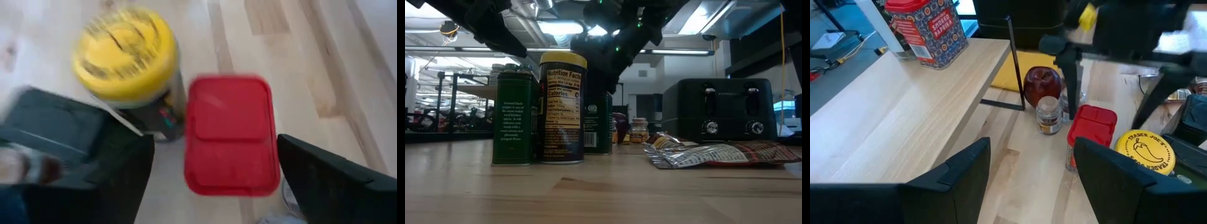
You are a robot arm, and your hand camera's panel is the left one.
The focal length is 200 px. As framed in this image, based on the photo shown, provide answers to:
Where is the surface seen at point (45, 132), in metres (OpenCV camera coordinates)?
(-0.079, 0.011, 0.103)

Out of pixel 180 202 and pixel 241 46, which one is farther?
pixel 241 46

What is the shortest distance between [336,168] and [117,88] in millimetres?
86

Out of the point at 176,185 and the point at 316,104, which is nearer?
the point at 176,185

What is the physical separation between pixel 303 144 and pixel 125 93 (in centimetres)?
8.0

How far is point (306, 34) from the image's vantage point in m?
0.22

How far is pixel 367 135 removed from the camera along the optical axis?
0.594 ft

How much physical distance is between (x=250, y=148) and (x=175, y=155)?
0.307 ft

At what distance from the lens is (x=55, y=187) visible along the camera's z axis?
0.04 metres

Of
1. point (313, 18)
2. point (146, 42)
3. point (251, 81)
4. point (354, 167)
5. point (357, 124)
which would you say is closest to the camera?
point (354, 167)

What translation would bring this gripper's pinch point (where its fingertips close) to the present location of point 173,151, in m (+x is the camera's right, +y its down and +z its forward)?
(-0.032, 0.018, 0.070)

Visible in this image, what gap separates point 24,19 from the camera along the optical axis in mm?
233

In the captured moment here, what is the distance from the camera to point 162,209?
0.537ft

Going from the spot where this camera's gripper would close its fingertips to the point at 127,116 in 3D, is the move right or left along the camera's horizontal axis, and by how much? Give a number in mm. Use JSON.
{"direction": "left", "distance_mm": 48}

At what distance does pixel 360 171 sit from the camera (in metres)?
0.07

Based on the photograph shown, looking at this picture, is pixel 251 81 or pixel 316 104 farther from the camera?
pixel 316 104

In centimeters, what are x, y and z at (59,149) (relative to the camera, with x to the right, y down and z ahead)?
(-7.0, 2.0, 10.1)

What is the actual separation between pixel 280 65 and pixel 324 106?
5.7 centimetres

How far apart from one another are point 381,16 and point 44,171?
352 mm

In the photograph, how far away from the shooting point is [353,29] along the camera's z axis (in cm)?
21.9

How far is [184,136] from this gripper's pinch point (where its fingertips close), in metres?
0.08

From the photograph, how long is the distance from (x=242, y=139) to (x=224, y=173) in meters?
0.02

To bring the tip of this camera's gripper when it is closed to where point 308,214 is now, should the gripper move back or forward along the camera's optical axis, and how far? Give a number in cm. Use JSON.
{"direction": "back", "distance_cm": 2.6}

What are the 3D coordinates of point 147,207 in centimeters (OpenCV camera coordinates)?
(-4.1, 7.9, 16.5)

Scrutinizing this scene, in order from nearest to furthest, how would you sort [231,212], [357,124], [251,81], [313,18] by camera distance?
1. [251,81]
2. [231,212]
3. [357,124]
4. [313,18]

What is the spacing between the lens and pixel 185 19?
22.9cm

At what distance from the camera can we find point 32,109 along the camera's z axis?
0.352ft
